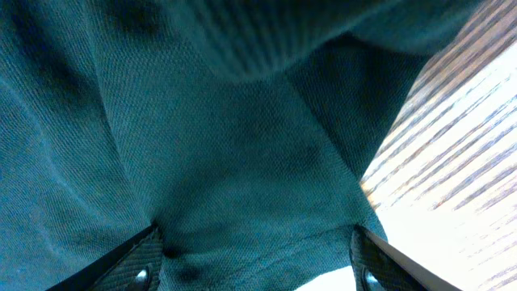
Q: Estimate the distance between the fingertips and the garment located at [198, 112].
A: 49 millimeters
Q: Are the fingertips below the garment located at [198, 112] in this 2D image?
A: yes
